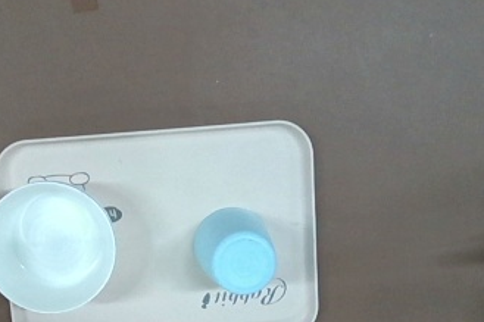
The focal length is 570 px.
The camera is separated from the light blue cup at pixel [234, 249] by 48cm.
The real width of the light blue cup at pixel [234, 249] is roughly 6cm.
